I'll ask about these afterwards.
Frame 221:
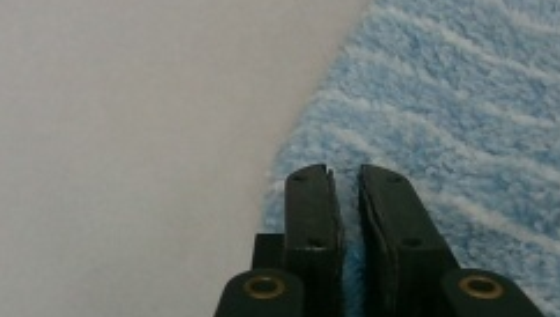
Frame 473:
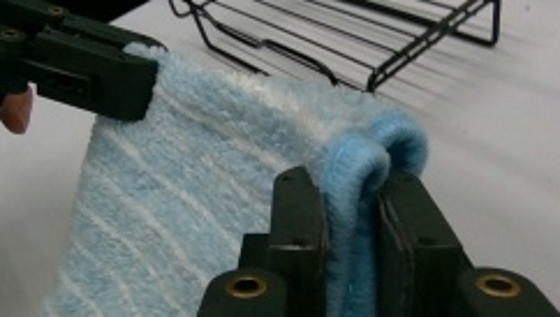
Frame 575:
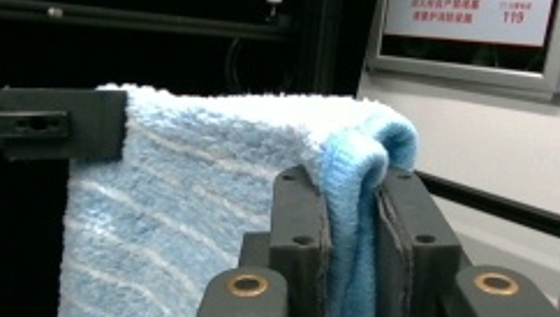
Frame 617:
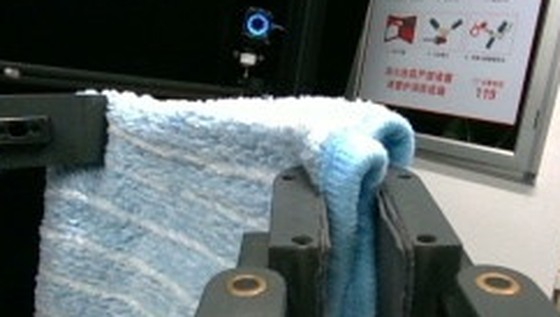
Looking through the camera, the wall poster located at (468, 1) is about 130.3cm away.
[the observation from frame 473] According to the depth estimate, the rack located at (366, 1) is 40.0cm from the camera.
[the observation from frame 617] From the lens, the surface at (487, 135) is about 128.4cm away.
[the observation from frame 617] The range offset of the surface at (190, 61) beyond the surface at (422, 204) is 121.8cm.
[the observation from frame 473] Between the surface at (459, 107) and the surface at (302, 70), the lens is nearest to the surface at (459, 107).
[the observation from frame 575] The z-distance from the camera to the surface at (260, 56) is 152.0cm.
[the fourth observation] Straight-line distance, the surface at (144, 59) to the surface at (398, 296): 121.4cm.
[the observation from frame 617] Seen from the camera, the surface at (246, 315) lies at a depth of 6.1cm.
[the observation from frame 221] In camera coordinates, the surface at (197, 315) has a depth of 12.0cm.
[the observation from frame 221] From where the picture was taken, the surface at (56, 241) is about 13.5cm away.
